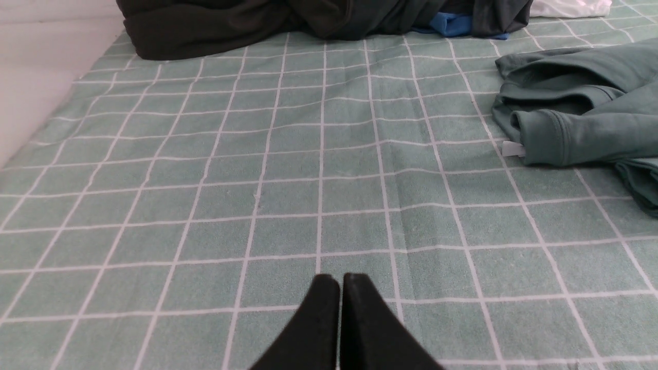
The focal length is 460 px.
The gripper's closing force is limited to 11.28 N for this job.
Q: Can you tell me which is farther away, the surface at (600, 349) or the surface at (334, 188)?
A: The surface at (334, 188).
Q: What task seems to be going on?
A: Probably sorting or folding clothes
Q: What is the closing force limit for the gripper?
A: The closing force limit is 11.28 N.
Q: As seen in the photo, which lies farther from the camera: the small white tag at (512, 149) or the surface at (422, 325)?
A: The small white tag at (512, 149).
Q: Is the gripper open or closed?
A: The gripper looks closed, with its dark fingers together or nearly so.
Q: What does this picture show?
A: A dark gripper points over a green surface with a pale grid pattern, with a crumpled grey-green cloth on the right and dark, blue and white fabric along the far edge.
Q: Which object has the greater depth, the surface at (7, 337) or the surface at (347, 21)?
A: The surface at (347, 21).
